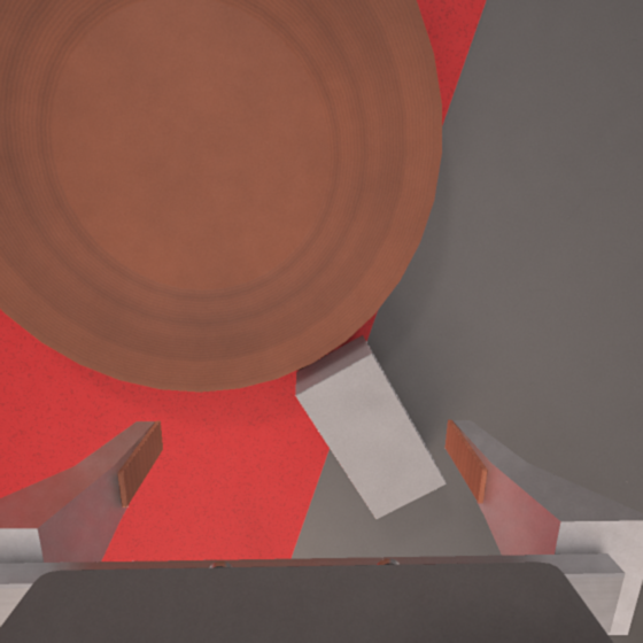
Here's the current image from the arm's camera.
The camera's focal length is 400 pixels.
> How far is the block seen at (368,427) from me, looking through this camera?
18.1 cm
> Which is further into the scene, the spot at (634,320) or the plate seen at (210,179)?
The spot at (634,320)
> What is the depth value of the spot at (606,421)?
21.9 cm
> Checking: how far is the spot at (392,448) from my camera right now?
18.4 cm
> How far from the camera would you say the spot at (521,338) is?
20.4 cm
